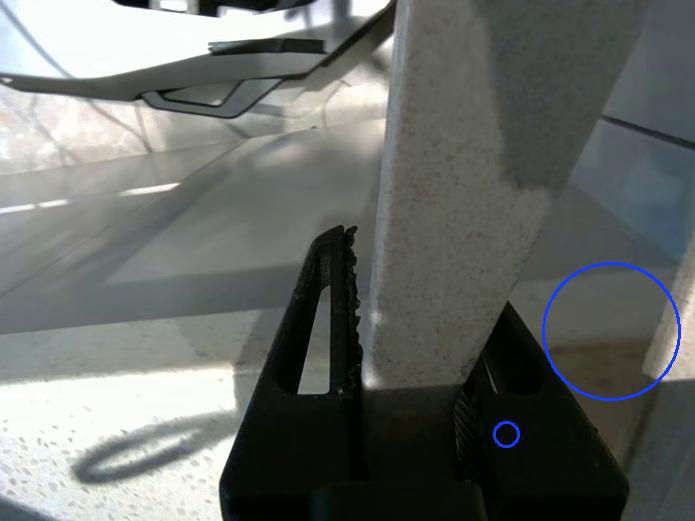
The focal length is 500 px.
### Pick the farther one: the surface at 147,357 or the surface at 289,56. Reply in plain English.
The surface at 289,56, by depth.

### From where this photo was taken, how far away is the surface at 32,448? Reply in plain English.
Close to 16.6 centimetres.

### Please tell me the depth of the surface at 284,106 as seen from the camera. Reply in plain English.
92.7 centimetres from the camera.

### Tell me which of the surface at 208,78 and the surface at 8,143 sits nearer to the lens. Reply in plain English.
The surface at 208,78 is closest.

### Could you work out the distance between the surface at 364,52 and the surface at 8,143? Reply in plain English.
Close to 73.6 centimetres.

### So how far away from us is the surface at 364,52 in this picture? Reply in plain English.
It's 73.8 centimetres away.

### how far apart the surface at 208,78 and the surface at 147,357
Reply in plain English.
The distance is about 63.8 centimetres.

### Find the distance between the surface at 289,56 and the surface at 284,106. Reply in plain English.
Looks like 25.5 centimetres.

